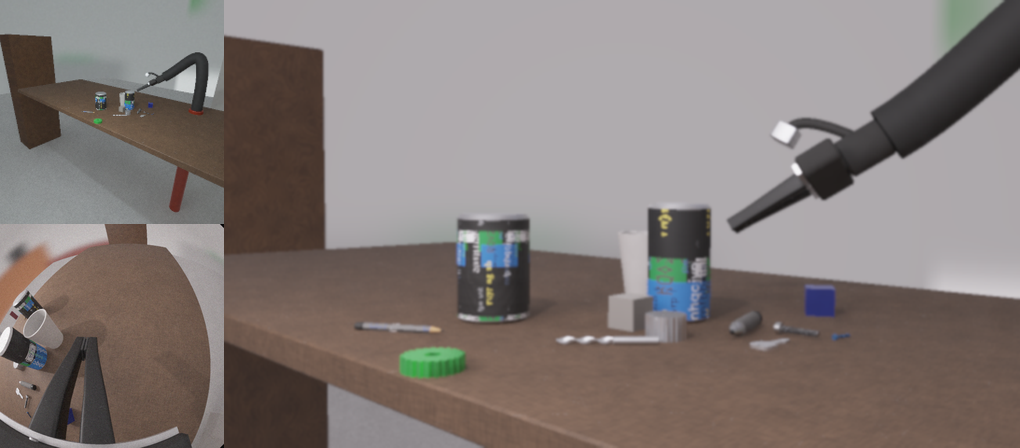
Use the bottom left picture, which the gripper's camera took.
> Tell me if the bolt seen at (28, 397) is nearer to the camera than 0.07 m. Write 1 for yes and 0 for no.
0
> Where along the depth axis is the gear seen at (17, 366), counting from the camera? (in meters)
Estimated at 0.192 m.
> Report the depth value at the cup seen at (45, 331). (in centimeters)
About 16.5 cm from the camera.
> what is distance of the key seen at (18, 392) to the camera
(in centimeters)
Somewhere near 16.9 cm.
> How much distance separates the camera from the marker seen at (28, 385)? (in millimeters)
Its depth is about 169 mm.
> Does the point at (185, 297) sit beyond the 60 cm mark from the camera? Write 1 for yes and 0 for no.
0
